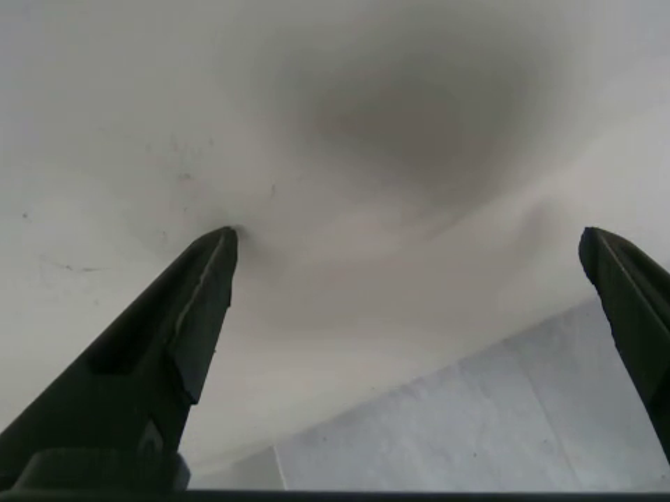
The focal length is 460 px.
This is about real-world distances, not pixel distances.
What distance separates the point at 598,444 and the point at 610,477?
0.04m

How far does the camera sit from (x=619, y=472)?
570 millimetres

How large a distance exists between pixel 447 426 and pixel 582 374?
9.53 inches

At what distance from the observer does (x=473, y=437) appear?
0.72m

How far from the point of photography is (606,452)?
584 mm

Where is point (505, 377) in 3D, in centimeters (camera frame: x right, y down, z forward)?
(27.2, 20.1, 69.7)

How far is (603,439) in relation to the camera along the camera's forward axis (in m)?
0.59

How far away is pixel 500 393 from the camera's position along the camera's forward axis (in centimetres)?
69.9

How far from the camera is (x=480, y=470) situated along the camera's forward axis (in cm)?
70.3

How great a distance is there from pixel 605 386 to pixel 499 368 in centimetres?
15.7

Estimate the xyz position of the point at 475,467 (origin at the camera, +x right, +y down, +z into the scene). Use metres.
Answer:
(0.227, 0.350, 0.711)

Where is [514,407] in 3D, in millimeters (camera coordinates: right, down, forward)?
(279, 244, 680)

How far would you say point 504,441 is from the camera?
0.68 m

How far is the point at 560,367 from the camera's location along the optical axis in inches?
25.26

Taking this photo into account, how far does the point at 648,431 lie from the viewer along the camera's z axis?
0.55 m
